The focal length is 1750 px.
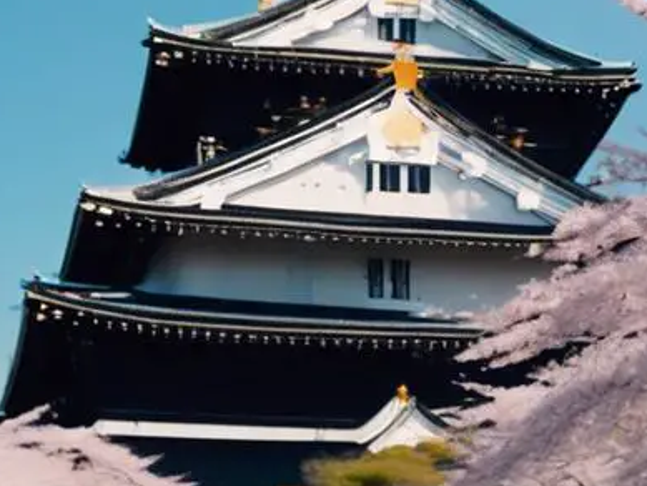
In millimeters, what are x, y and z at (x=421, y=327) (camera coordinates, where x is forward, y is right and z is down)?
(41310, 2308, 1979)

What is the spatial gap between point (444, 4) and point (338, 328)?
13852 mm

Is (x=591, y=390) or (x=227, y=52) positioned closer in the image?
(x=591, y=390)

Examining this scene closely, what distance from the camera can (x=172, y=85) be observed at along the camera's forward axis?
49956mm

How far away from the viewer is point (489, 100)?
50730mm

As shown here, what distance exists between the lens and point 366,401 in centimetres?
4202

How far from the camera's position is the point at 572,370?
2326cm

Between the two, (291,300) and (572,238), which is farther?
(291,300)

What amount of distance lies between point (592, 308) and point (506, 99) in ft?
101

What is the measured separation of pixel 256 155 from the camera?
4418 cm

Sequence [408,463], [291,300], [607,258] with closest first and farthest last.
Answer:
[607,258] < [408,463] < [291,300]

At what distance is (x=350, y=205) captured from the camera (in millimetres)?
45070

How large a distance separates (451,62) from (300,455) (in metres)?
13.5

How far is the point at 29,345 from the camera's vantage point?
44.6 m

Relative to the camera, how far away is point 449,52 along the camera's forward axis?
1994 inches

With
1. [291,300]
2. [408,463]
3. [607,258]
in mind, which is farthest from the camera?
[291,300]

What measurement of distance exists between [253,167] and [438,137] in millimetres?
4951

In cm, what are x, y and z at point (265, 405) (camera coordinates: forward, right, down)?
(4153, -138, 385)

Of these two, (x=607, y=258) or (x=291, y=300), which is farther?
(x=291, y=300)

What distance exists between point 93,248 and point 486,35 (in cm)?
1322

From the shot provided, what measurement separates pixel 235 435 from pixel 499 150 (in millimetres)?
10692

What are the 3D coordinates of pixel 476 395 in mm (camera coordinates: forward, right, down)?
(42634, 3714, 3698)

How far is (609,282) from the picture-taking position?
773 inches
